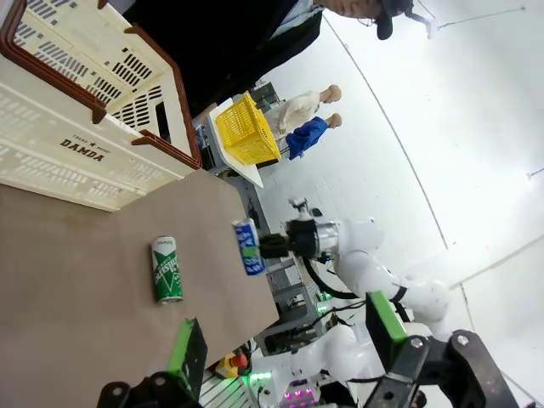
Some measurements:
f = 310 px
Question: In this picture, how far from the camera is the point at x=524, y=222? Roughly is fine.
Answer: approx. 299 cm

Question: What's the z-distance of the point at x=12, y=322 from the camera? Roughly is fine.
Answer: approx. 26 cm

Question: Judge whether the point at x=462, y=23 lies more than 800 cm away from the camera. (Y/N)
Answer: N

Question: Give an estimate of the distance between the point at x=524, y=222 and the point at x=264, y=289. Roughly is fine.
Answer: approx. 372 cm

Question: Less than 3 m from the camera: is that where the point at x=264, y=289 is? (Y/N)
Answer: Y

